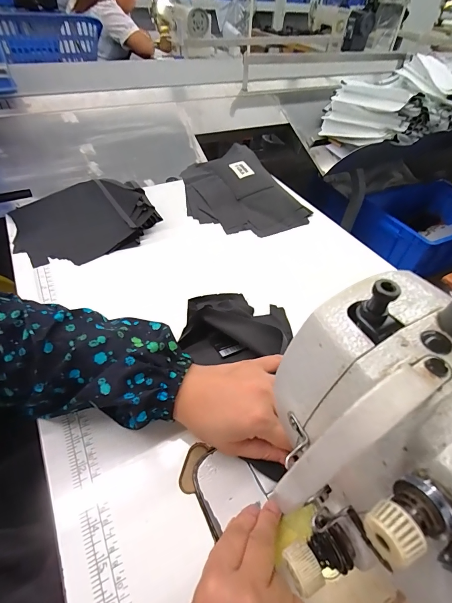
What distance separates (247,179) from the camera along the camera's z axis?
614 millimetres

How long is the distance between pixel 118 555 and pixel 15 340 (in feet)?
0.656

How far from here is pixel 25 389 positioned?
0.955 feet

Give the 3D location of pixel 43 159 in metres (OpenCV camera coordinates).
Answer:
(-0.422, -0.328, 0.716)

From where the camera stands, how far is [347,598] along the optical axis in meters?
0.235

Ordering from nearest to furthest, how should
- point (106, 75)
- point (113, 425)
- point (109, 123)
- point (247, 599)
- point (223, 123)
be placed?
point (247, 599), point (113, 425), point (109, 123), point (223, 123), point (106, 75)

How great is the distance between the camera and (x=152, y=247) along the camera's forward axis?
520mm

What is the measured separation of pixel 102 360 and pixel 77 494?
4.55 inches

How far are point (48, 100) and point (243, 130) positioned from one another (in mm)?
525

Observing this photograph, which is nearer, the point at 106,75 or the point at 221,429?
the point at 221,429

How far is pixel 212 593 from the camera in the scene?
18.2cm

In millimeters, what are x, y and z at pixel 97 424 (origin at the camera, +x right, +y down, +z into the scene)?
(-129, 124, 312)

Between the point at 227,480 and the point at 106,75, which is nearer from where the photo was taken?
the point at 227,480

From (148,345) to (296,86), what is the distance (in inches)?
47.06

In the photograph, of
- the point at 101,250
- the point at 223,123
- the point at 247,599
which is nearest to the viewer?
the point at 247,599

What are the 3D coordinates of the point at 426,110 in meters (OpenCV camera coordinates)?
(0.564, -0.538, 0.873)

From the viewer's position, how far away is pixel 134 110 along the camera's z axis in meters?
0.835

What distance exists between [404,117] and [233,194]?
25.61 inches

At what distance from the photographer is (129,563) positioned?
0.791ft

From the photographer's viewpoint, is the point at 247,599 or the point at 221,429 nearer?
the point at 247,599

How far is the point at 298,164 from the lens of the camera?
5.423 ft

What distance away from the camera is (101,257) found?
0.483m

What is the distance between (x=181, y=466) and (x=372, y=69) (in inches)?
59.39
